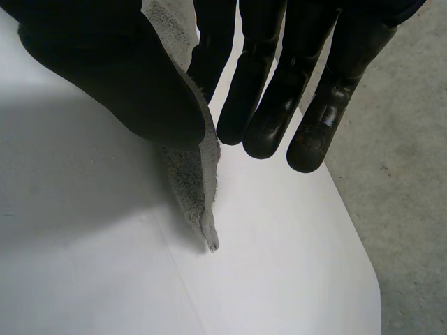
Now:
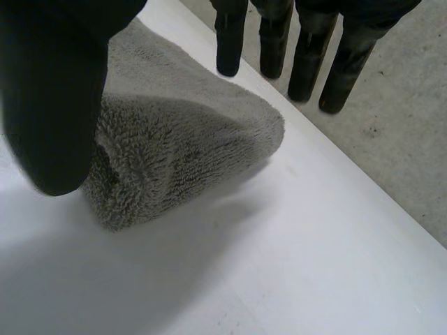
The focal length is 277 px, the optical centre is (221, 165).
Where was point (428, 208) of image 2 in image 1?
[346, 172]
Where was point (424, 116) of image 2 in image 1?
[375, 90]
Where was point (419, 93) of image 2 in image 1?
[379, 66]
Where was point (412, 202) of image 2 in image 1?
[336, 164]
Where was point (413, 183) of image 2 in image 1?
[343, 147]
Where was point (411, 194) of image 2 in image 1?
[337, 156]
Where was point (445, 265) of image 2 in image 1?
[336, 215]
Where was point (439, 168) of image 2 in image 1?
[368, 140]
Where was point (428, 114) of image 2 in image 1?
[378, 89]
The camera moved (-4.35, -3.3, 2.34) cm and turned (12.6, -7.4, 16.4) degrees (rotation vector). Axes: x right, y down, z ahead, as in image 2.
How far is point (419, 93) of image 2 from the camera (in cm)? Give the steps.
In image 1: (379, 66)
Lens distortion: small
Corrected for the turn = (379, 66) rotated by (-12.6, 7.4, -16.4) degrees = (389, 80)
Shift in x = 389 − 419 = -30 px
Pixels from centre = 389 − 221 = 168 px
Depth = (focal length × move right − pixels from centre × move ahead) ÷ shift = (277 × (-4.35) − 168 × 2.34) ÷ (-30) = (-1204.95 − 393.12) ÷ (-30) = -1598.07 ÷ (-30) = 53.3 cm
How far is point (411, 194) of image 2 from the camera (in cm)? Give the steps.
In image 1: (337, 156)
Lens distortion: small
Corrected for the turn = (337, 156) rotated by (-12.6, 7.4, -16.4) degrees = (383, 178)
Shift in x = 383 − 411 = -28 px
Pixels from centre = 383 − 221 = 162 px
Depth = (focal length × move right − pixels from centre × move ahead) ÷ shift = (277 × (-4.35) − 162 × 2.34) ÷ (-28) = (-1204.95 − 379.08) ÷ (-28) = -1584.03 ÷ (-28) = 56.6 cm
